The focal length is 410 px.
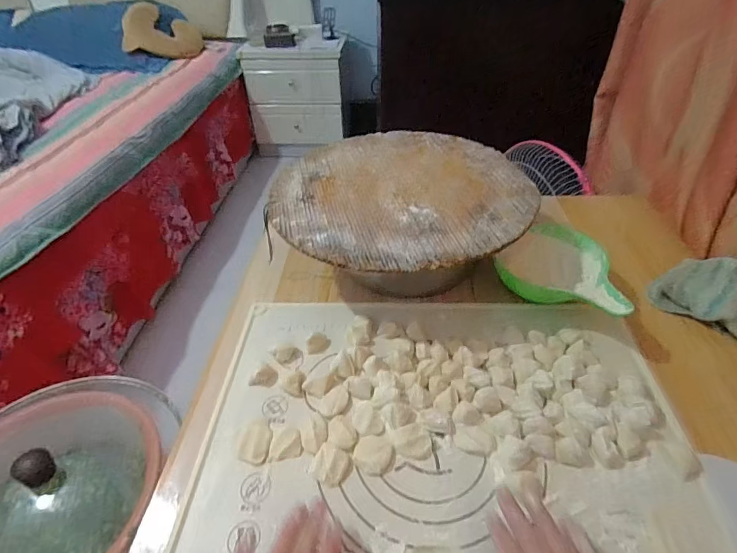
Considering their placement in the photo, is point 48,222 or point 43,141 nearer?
point 48,222

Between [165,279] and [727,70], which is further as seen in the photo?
[165,279]

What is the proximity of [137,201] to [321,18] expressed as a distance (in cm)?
137.1

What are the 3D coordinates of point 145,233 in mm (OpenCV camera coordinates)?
(-676, -131, 1244)

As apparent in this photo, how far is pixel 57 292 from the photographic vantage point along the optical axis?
925mm

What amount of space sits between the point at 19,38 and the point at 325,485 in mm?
2163

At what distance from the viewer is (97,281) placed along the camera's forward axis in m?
1.044

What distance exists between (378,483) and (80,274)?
937mm

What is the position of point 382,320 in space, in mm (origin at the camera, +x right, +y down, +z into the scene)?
(19, 60, 560)

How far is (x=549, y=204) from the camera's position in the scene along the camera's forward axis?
80.7 cm

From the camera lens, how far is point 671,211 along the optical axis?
690 mm

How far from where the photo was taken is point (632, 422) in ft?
1.378

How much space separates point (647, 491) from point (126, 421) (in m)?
0.701

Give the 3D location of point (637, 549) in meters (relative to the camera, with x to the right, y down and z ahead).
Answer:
(0.231, 0.234, 0.353)

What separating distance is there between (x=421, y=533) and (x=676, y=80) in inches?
29.65

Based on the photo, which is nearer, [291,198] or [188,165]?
[291,198]

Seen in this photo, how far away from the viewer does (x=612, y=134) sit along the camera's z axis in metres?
0.839

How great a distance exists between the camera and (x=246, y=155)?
2089mm

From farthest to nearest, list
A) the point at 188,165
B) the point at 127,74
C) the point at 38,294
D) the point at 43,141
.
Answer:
the point at 127,74 → the point at 188,165 → the point at 43,141 → the point at 38,294

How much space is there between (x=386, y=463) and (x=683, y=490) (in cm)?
27.8

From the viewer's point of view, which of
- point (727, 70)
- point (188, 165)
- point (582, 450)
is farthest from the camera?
point (188, 165)

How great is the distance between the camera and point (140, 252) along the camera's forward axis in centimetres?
123.6

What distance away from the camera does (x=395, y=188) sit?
1.871ft
